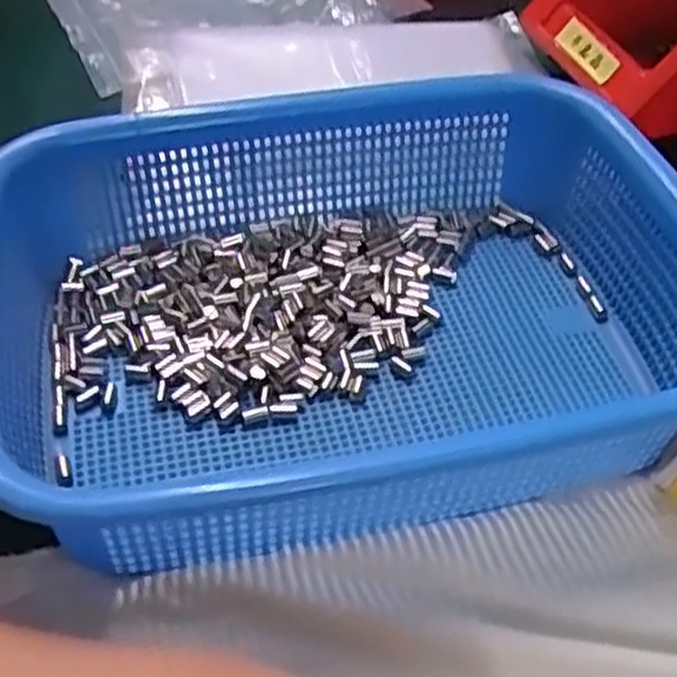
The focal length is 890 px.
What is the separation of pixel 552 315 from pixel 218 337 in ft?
0.500

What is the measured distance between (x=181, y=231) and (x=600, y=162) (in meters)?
0.198

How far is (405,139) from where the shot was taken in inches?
16.74

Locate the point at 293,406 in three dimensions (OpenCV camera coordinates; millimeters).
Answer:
(-18, 28, 367)

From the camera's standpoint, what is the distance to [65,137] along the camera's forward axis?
377 millimetres

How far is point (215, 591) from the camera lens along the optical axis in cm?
31.0

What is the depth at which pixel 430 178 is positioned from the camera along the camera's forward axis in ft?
1.456

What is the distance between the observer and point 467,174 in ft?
1.464

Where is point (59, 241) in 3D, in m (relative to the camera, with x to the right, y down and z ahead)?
(-0.124, -0.043, 0.397)

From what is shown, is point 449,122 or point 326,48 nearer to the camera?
point 449,122

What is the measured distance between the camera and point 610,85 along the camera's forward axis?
1.602ft

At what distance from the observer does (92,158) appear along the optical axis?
391 mm

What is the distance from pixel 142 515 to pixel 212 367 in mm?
127

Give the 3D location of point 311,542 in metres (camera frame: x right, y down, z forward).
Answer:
(-0.009, 0.071, 0.315)

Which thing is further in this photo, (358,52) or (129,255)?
(358,52)

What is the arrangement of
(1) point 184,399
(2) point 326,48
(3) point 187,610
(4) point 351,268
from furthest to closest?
(2) point 326,48 > (4) point 351,268 > (1) point 184,399 > (3) point 187,610

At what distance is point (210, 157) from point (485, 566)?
214 mm

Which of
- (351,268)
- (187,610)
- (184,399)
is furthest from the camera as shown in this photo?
(351,268)

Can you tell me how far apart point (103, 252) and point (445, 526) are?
0.662ft

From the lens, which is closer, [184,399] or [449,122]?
[184,399]

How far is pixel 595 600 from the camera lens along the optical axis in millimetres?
312

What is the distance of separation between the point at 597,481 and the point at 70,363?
220 millimetres

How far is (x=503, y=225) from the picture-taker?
0.448 metres
